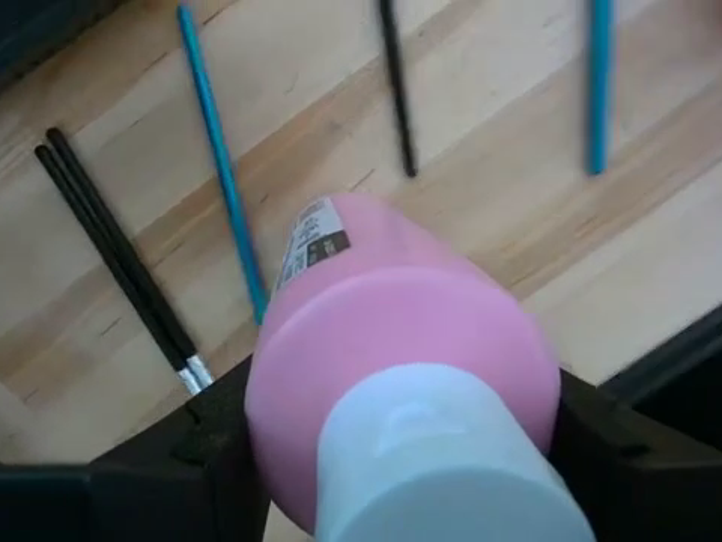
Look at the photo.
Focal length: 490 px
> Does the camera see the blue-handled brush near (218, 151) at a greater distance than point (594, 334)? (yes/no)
no
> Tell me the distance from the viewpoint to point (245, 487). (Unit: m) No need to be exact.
It's about 0.07 meters away.
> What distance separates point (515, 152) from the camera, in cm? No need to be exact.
Roughly 21 centimeters from the viewpoint.
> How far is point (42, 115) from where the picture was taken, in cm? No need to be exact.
Maybe 18 centimeters.
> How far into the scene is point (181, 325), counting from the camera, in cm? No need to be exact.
About 21 centimeters from the camera.
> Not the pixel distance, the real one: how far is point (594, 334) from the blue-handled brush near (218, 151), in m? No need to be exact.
Around 0.19 meters, point to point.
